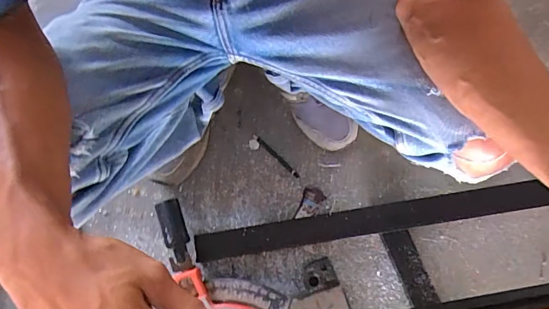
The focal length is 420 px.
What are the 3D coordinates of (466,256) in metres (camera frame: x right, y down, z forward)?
(0.322, 0.172, 0.710)

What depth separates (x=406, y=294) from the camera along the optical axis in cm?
68.3

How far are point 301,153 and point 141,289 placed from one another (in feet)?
1.626

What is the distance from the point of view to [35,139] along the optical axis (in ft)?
1.000

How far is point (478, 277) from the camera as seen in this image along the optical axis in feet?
2.312

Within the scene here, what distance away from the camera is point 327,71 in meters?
0.477

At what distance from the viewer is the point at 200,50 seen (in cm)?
51.4

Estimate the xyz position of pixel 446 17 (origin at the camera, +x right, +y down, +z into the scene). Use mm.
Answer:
(159, -127, 391)

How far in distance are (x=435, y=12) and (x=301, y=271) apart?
0.457 m

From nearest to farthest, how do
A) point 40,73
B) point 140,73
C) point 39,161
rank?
point 39,161 < point 40,73 < point 140,73

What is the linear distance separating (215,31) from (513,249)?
607 millimetres

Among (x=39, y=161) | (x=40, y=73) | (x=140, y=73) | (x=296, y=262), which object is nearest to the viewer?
(x=39, y=161)

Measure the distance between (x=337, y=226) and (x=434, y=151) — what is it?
0.907 ft

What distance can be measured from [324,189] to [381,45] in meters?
0.328

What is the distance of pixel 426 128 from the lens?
0.428 metres

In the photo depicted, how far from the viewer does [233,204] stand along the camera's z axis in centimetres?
71.8

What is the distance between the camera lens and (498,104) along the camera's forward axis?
13.71 inches

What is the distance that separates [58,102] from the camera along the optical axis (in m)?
0.344

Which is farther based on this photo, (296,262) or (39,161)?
(296,262)

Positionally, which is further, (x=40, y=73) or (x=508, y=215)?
(x=508, y=215)

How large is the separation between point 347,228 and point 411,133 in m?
0.278

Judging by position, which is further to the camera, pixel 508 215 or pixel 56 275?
pixel 508 215

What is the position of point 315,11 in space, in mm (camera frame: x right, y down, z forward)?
(47, -165, 486)
